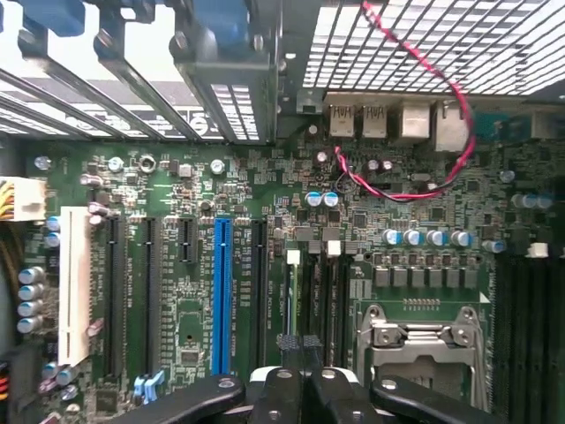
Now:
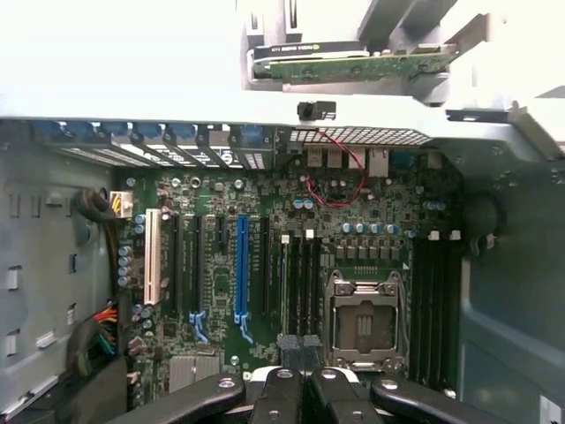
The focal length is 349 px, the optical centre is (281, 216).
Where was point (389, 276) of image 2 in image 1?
[459, 315]
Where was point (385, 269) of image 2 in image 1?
[452, 303]
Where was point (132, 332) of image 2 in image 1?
[46, 406]
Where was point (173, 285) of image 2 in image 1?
[109, 331]
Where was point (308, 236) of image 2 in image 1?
[331, 251]
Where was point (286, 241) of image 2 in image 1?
[295, 260]
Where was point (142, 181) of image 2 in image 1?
[62, 162]
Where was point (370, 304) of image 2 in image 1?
[430, 361]
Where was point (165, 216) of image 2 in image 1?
[96, 219]
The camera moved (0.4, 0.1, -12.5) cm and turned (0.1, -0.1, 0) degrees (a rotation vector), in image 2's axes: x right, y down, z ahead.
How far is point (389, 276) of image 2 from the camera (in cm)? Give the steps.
In image 1: (459, 315)
Lens distortion: small
Corrected for the turn = (459, 315) rotated by (-0.1, 0.1, 0) degrees = (460, 316)
Disparity in x = 460 - 389 = 71 px
Pixels from centre = 460 - 281 = 179 px
Depth = (focal length * move right - pixels from centre * move ahead) / disparity = (349 * 0.4 - 179 * (-12.5)) / 71 = (139.6 - (-2237.5)) / 71 = 2377.1 / 71 = 33.5 cm
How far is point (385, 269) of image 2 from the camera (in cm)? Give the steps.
In image 1: (452, 303)
Lens distortion: small
Corrected for the turn = (452, 303) rotated by (-0.1, 0.1, 0) degrees = (453, 304)
Disparity in x = 453 - 385 = 68 px
Pixels from centre = 453 - 281 = 172 px
Depth = (focal length * move right - pixels from centre * move ahead) / disparity = (349 * 0.4 - 172 * (-12.5)) / 68 = (139.6 - (-2150)) / 68 = 2289.6 / 68 = 33.7 cm
